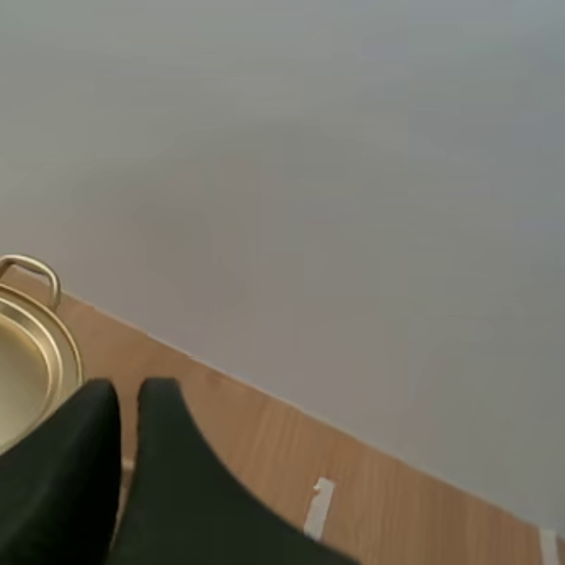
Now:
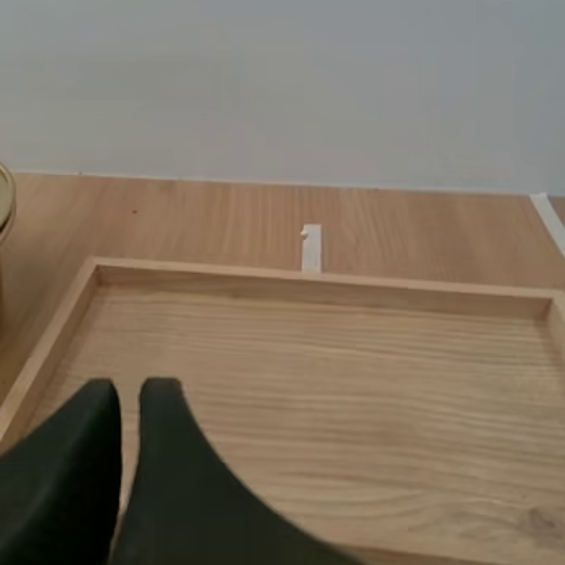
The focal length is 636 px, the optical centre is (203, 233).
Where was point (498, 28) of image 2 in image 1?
[562, 381]
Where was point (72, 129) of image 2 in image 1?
[149, 293]
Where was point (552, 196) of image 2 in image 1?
[561, 539]
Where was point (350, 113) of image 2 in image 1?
[400, 389]
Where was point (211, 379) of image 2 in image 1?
out of view
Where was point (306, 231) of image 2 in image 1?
[319, 486]
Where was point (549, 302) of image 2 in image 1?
out of view
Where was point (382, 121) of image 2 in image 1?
[427, 409]
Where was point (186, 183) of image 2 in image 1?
[230, 381]
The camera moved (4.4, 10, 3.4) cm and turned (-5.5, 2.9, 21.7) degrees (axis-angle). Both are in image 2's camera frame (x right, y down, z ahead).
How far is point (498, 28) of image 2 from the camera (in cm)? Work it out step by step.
Same point in image 1: (562, 381)
Lens distortion: small
Corrected for the turn = (562, 381) rotated by (5.5, -2.9, -21.7) degrees = (536, 185)
Disparity in y = 185 − 28 = 157 px
Pixels from centre = 185 − 233 = -48 px
Depth = (focal length × move down − pixels from centre × move ahead) / disparity = (636 × 10 − (-48) × 3.4) / 157 = (6360 − (-163.2)) / 157 = 6523.2 / 157 = 41.5 cm
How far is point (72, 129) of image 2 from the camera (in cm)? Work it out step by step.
Same point in image 1: (149, 293)
Lens distortion: small
Corrected for the turn = (149, 293) rotated by (5.5, -2.9, -21.7) degrees = (132, 255)
Disparity in y = 255 − 129 = 126 px
Pixels from centre = 255 − 233 = 22 px
Depth = (focal length × move down − pixels from centre × move ahead) / disparity = (636 × 10 − 22 × 3.4) / 126 = (6360 − 74.8) / 126 = 6285.2 / 126 = 49.9 cm
